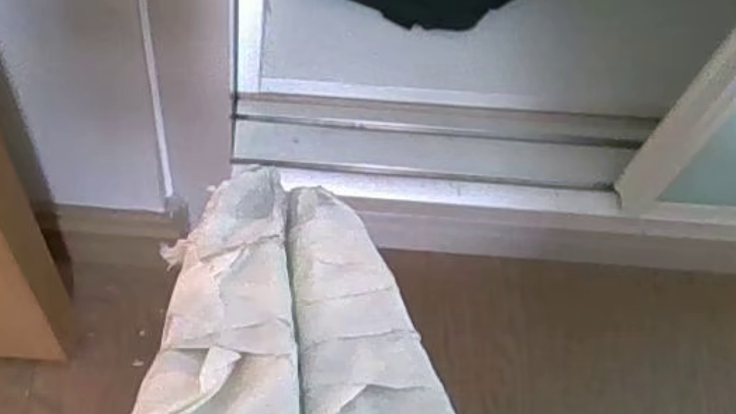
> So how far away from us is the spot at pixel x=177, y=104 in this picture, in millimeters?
Approximately 597 millimeters.
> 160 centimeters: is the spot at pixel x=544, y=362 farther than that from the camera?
No.
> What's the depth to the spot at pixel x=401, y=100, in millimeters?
Approximately 792 millimeters.
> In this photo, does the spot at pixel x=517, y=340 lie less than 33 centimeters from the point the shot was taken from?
No.
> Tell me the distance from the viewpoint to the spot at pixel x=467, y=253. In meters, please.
Approximately 0.815 meters.
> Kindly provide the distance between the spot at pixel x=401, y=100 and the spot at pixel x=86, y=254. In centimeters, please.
Approximately 29.5 centimeters.
